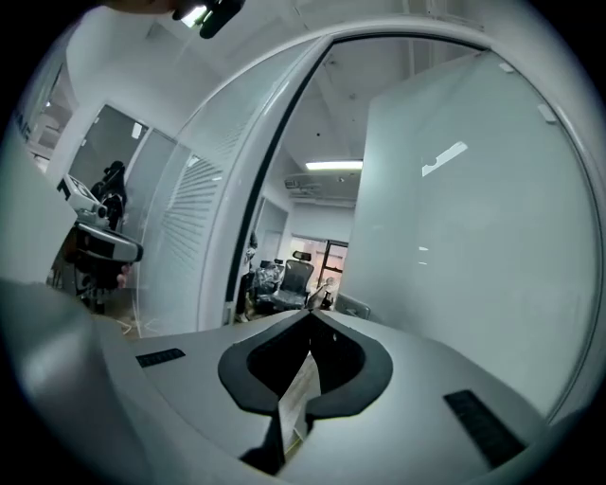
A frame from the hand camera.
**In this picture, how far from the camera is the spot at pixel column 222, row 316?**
It's roughly 254 mm from the lens.

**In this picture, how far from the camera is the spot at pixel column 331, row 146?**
It's roughly 2697 mm from the lens.

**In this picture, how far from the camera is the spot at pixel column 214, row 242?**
It's roughly 259 mm from the lens.

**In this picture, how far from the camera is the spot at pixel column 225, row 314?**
It's roughly 260 mm from the lens.

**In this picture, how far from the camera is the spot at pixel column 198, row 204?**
It's roughly 345 mm from the lens.

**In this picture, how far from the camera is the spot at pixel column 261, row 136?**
It's roughly 288 mm from the lens.

